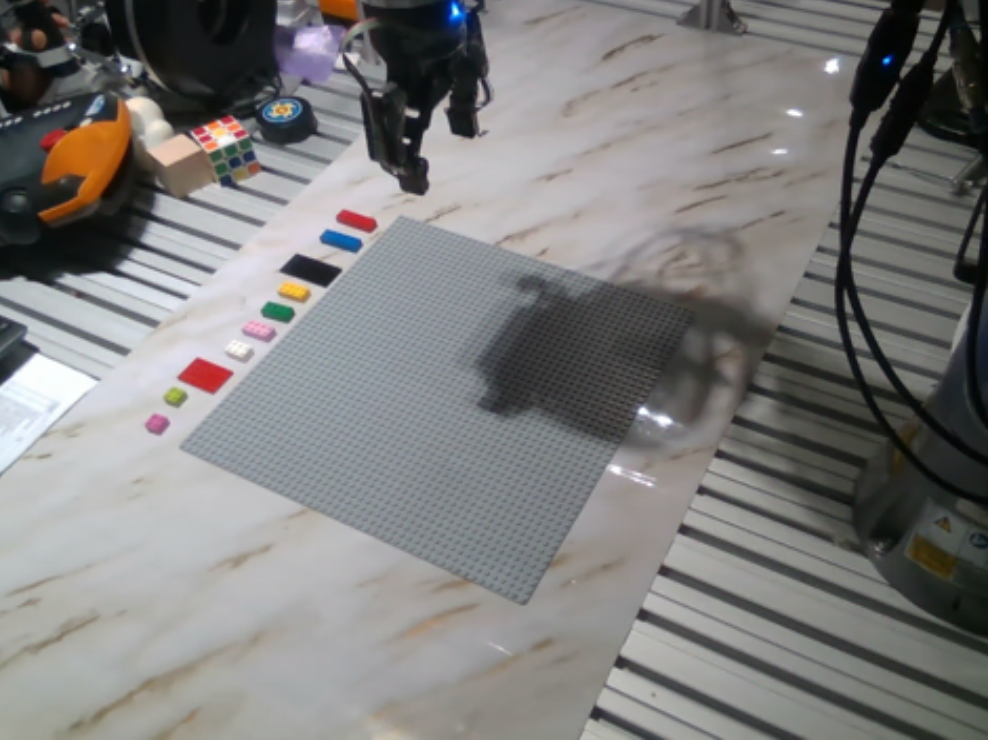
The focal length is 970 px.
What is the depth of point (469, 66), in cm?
82.5
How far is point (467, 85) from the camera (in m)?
0.796
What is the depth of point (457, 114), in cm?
84.1
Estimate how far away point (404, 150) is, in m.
0.759
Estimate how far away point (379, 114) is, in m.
0.720
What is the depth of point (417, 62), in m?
0.728
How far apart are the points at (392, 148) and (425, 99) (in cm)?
4.8
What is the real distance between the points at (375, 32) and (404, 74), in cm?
3.6
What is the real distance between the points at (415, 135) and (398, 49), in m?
0.070
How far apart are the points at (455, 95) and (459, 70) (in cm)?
5.2
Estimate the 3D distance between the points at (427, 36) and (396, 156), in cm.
9.3
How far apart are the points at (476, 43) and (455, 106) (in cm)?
6.1
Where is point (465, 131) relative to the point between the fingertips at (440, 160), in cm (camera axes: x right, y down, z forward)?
1.9, -3.1, 2.3
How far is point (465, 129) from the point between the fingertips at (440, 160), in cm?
4.3
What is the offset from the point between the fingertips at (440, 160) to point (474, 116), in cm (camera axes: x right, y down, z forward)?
2.8, -4.0, 0.7
